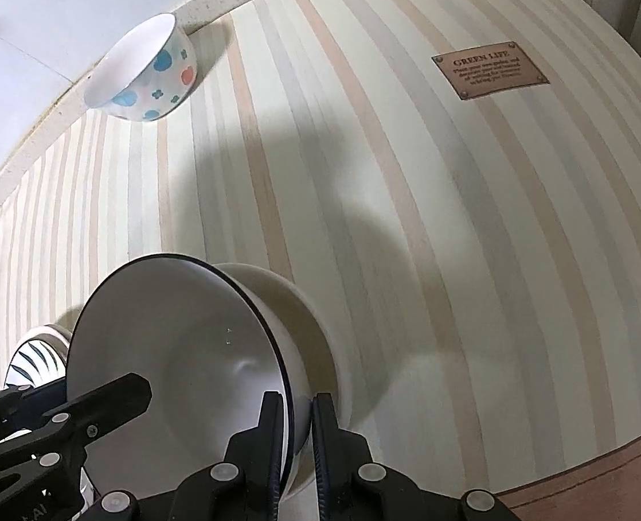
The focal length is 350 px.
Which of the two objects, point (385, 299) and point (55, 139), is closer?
point (385, 299)

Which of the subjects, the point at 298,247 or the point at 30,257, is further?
the point at 30,257

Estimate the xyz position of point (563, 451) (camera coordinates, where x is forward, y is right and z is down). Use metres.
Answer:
(0.133, 0.130, 0.092)

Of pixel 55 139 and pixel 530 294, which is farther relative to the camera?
pixel 55 139

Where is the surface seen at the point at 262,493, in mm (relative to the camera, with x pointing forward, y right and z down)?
(65, -12, 50)

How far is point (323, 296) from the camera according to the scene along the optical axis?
197 mm

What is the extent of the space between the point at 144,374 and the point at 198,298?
49 millimetres

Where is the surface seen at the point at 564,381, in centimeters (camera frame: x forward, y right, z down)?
(14.4, 12.7, 5.6)

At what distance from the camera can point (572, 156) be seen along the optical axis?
0.561 feet

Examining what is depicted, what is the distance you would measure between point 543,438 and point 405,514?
134mm

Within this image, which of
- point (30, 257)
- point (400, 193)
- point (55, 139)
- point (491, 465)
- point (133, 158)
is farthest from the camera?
point (55, 139)

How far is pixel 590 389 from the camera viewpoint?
138mm

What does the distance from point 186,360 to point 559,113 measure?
265 mm

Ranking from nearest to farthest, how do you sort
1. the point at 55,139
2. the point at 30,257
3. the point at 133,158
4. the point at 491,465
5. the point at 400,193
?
1. the point at 491,465
2. the point at 400,193
3. the point at 133,158
4. the point at 30,257
5. the point at 55,139

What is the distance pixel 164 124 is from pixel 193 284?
220 mm

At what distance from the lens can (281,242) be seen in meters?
0.21

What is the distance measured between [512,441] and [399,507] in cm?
12.5

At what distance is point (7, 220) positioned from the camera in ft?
1.27

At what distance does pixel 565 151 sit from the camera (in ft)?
0.57

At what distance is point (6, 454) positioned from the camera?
0.06m

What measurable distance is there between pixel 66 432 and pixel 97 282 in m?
0.21

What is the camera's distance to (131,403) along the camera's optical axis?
11.9 cm

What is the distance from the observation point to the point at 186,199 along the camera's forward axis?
249mm
